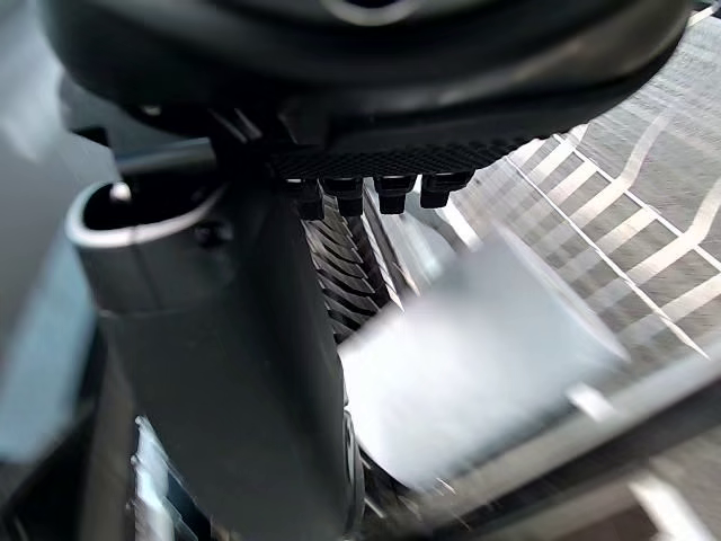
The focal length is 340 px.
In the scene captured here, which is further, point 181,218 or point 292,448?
point 292,448

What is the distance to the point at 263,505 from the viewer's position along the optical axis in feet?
0.231

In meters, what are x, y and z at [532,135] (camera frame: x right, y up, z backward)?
(0.029, 0.024, -0.059)

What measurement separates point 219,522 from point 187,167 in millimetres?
67

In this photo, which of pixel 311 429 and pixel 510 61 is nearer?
pixel 510 61

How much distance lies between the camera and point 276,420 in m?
0.061

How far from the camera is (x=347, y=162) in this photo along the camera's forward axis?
0.071 metres

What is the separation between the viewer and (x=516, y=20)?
43mm

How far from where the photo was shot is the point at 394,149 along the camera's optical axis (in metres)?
0.065

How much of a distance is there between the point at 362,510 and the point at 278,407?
0.214ft

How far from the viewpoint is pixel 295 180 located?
0.265ft

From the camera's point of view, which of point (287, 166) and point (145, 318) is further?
point (287, 166)

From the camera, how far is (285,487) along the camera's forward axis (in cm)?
7.0

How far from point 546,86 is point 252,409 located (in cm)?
6.8

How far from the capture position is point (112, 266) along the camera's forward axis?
0.144 ft

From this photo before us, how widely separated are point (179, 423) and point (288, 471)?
0.025 metres

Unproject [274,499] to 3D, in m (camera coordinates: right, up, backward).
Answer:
(-0.019, -0.047, -0.071)

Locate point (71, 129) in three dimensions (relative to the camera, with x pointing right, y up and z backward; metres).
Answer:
(-0.040, 0.020, -0.045)

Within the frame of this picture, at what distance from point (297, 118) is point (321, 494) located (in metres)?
0.076

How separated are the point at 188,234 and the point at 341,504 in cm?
7.4

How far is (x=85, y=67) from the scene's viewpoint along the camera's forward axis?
4.3 centimetres
